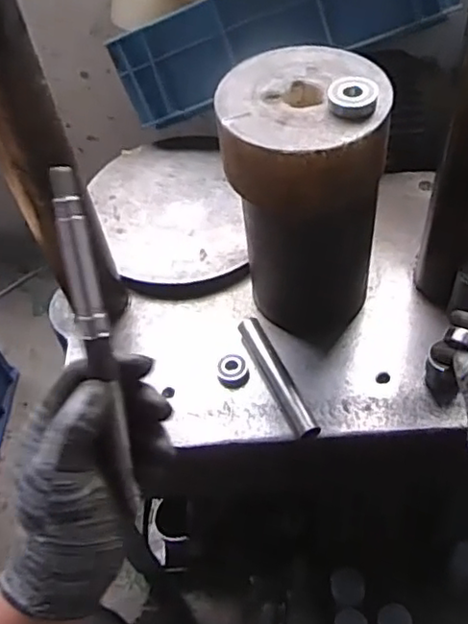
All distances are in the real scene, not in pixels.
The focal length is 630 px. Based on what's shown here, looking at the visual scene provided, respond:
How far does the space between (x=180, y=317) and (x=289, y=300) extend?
136 millimetres

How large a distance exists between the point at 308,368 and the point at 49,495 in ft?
1.197

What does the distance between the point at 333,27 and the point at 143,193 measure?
1.015 ft

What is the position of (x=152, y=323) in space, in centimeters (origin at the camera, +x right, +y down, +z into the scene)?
(-9.3, 1.3, 72.3)

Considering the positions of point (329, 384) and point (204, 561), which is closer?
point (329, 384)

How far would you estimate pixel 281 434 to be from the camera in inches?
24.17

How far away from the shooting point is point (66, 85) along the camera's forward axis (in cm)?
119.9

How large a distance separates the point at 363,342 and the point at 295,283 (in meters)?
0.106

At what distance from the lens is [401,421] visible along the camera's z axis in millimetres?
616

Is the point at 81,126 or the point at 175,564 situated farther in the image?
the point at 81,126

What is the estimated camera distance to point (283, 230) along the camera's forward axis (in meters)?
0.600

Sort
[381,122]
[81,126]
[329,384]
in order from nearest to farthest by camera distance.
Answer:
1. [381,122]
2. [329,384]
3. [81,126]

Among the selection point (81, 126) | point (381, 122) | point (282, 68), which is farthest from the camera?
point (81, 126)

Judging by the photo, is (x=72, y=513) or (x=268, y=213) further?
(x=268, y=213)

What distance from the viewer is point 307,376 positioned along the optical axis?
25.84 inches

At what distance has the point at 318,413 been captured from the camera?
0.626 metres

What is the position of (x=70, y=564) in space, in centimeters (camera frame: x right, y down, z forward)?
(-9.3, 14.4, 36.0)

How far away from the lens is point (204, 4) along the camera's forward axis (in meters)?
0.772

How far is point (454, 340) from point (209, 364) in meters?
0.274

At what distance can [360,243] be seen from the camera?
641mm

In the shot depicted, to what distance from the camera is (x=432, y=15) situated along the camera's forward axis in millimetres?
738

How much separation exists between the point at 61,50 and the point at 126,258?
0.590 meters

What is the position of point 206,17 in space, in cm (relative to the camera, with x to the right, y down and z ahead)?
(-3.3, -35.8, 78.0)
